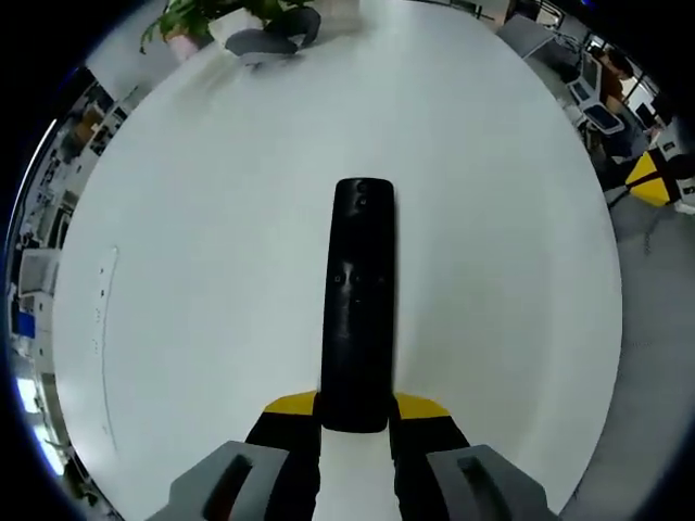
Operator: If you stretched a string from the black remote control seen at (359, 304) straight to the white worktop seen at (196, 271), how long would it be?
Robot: 13.5 centimetres
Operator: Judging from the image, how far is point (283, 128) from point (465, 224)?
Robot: 18.1 centimetres
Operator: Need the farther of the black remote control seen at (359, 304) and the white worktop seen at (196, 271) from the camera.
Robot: the white worktop
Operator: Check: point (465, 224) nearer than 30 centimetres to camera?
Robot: yes
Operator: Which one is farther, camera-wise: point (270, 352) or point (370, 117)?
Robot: point (370, 117)
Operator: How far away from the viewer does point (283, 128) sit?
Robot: 17.5 centimetres
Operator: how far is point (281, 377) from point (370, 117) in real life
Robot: 22.3 centimetres
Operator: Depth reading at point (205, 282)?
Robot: 14.7 centimetres
